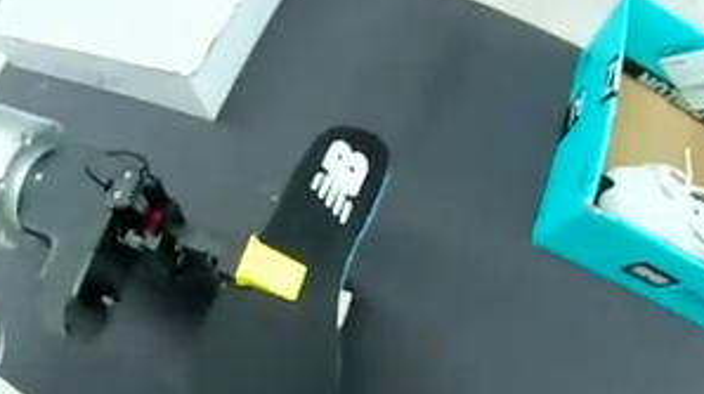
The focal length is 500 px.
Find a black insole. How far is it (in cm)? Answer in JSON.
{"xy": [265, 366], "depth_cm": 28.7}
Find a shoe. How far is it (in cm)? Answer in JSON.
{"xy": [655, 199], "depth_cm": 46.7}
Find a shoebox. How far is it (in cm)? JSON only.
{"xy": [660, 95], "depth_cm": 56.1}
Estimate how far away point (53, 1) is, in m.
0.50
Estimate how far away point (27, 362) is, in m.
0.54
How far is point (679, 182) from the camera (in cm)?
46.9
